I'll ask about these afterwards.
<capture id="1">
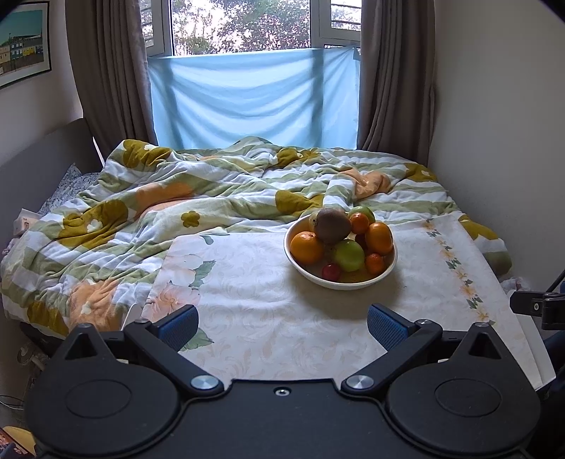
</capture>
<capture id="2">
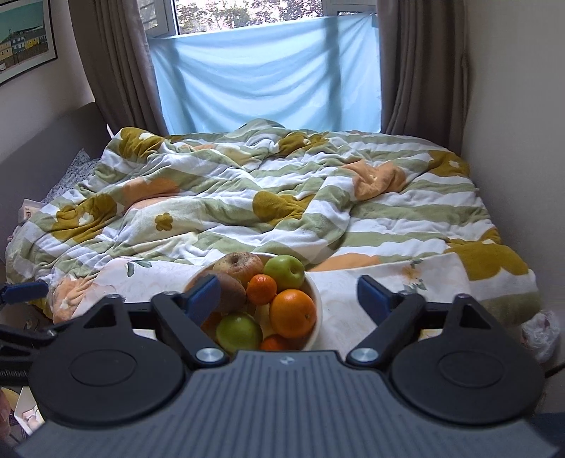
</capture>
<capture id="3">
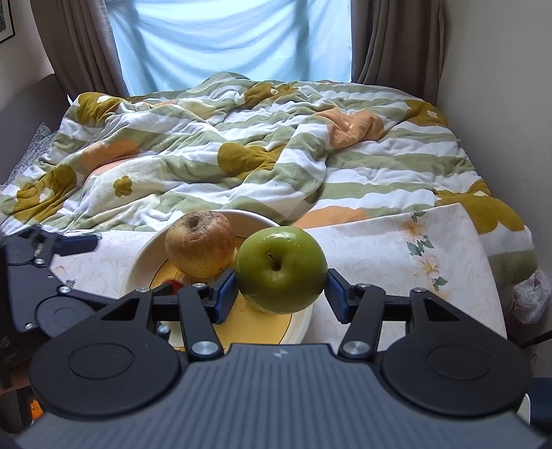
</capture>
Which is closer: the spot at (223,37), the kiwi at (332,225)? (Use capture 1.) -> The closer one is the kiwi at (332,225).
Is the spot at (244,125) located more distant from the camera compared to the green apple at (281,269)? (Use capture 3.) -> Yes
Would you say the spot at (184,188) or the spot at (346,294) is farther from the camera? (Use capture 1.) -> The spot at (184,188), by depth.
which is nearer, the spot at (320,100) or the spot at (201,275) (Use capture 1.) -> The spot at (201,275) is in front.
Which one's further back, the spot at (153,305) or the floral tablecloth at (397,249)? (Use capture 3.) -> That's the floral tablecloth at (397,249).
